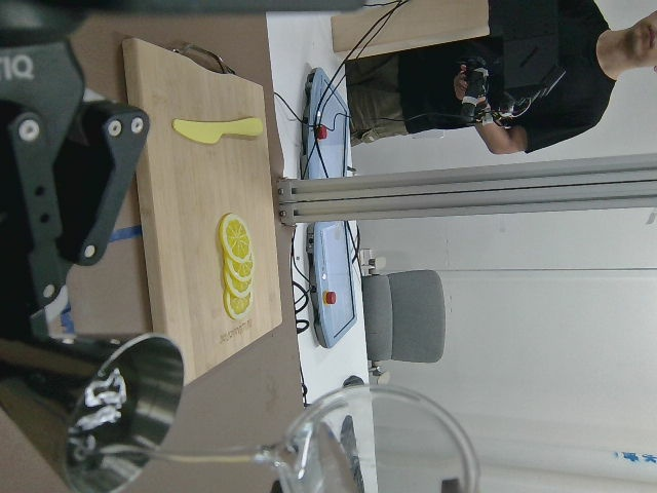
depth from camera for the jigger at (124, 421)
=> 16.2 centimeters
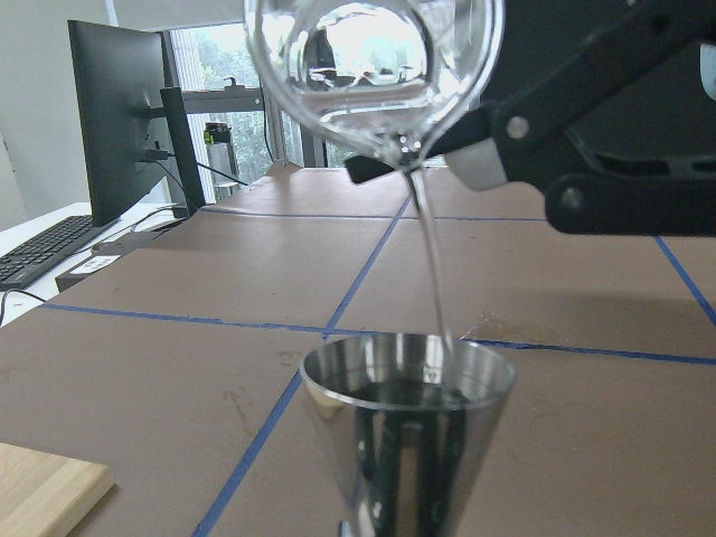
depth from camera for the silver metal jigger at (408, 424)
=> 9.7 centimeters
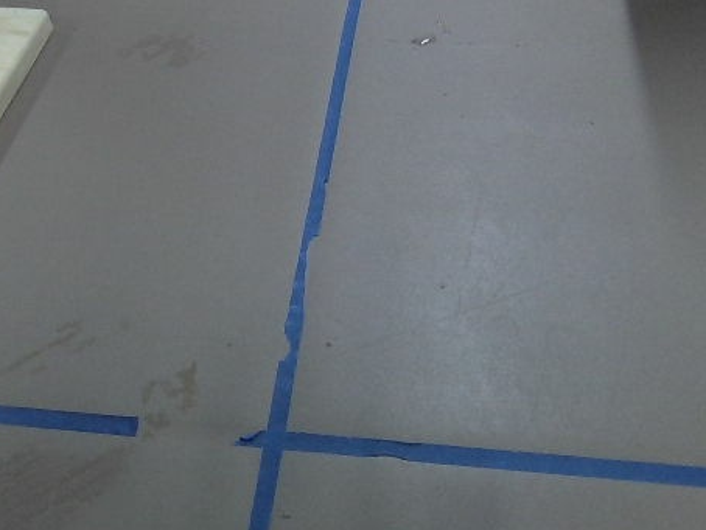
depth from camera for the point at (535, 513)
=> 33.3 centimeters
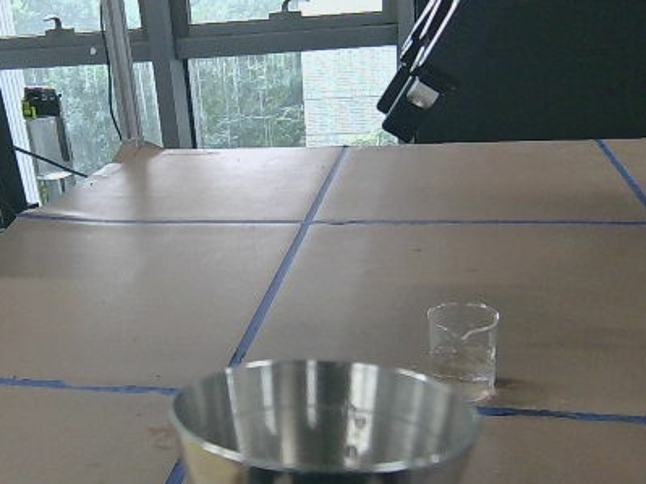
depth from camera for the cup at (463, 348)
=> 54.6 centimeters
